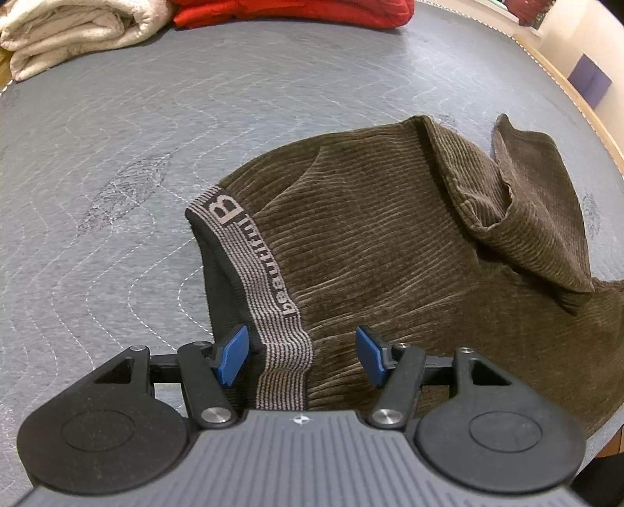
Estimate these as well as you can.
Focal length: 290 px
1. the depth at the spot at pixel (250, 121)?
Options: 0.54 meters | 0.22 meters | 0.34 meters
0.34 meters
2. Which sits in front relative to the camera, the spot at pixel (519, 258) or the spot at pixel (465, 161)?
Options: the spot at pixel (519, 258) | the spot at pixel (465, 161)
the spot at pixel (519, 258)
3. Relative to the camera, is the spot at pixel (128, 189) nearer than the spot at pixel (128, 274)?
Options: No | Yes
No
4. Do you think the spot at pixel (376, 250) or the spot at pixel (187, 89) is closer to the camera?
Options: the spot at pixel (187, 89) | the spot at pixel (376, 250)
the spot at pixel (376, 250)
5. The spot at pixel (250, 121) and the spot at pixel (376, 250): distance?
Options: 0.23 meters | 0.15 meters
0.23 meters
6. distance from the spot at pixel (128, 189) to the spot at pixel (128, 274)?
Options: 0.03 meters | 0.20 meters | 0.11 meters | 0.06 meters
0.11 meters
